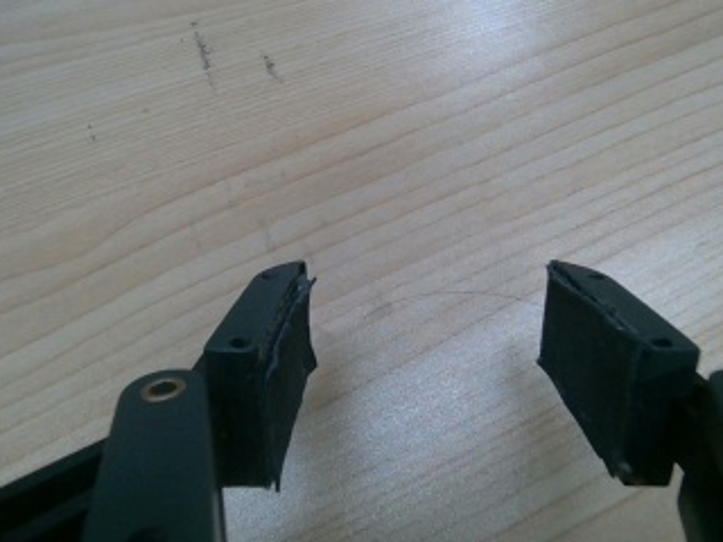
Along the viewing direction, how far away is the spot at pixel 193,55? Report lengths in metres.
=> 0.182 metres.
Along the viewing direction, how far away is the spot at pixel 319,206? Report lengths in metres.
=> 0.144 metres.
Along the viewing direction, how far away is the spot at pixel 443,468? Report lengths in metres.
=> 0.107 metres.
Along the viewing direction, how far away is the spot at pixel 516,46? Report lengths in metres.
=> 0.169 metres.
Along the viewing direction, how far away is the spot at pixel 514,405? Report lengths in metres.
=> 0.112 metres.
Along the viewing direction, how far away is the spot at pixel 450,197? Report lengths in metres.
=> 0.141 metres.
